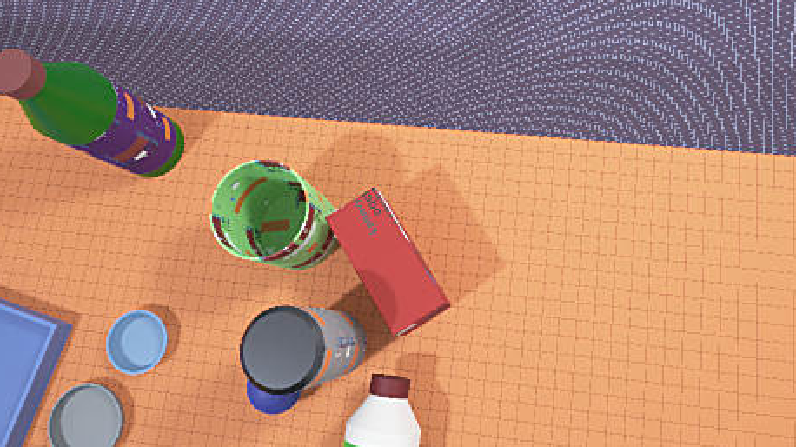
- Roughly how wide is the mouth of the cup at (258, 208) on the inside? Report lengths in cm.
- 6.9 centimetres
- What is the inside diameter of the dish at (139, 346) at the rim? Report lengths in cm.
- 4.8 centimetres
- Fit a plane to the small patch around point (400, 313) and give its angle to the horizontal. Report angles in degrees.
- 0 degrees
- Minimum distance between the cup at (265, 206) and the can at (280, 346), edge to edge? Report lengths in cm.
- 3.8 centimetres
